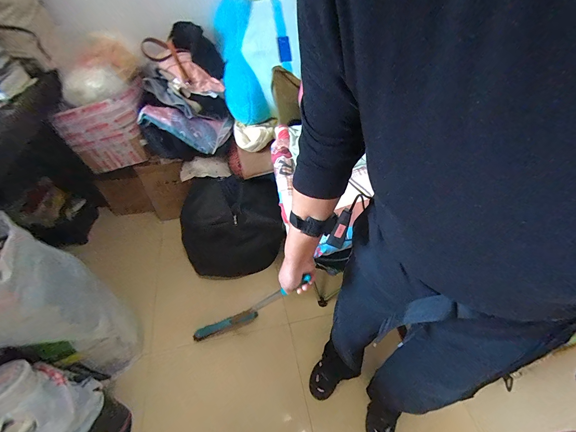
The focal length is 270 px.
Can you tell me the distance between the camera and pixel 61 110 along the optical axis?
3.232 feet

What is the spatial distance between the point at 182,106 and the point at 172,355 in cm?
104.2

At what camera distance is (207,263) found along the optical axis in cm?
119.7

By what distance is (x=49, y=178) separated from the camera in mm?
1135

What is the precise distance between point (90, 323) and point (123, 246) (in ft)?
2.01

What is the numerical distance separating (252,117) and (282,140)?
28.6 cm

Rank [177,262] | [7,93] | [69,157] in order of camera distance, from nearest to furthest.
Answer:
[7,93] → [69,157] → [177,262]

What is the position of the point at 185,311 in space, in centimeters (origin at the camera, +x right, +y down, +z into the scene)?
(-46.9, 43.3, 121.2)

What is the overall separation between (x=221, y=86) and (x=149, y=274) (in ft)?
3.08

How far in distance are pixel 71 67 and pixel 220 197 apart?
723 millimetres

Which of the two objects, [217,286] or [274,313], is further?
[217,286]

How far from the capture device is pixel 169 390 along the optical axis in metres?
1.04

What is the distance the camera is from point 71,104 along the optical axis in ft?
3.20

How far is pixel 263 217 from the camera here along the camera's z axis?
1.17 metres

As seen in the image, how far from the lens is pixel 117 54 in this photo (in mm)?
1073

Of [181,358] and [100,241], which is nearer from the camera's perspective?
[181,358]

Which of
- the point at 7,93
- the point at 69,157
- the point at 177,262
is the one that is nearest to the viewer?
the point at 7,93

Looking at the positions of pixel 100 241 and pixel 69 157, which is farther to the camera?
pixel 100 241

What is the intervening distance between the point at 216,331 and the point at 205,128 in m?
0.86

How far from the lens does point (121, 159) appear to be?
3.868ft

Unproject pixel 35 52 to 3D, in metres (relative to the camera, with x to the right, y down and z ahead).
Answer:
(-0.902, -0.582, 0.944)

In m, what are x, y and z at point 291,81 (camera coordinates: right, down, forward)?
(0.010, -0.495, 0.978)

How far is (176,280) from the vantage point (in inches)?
51.06
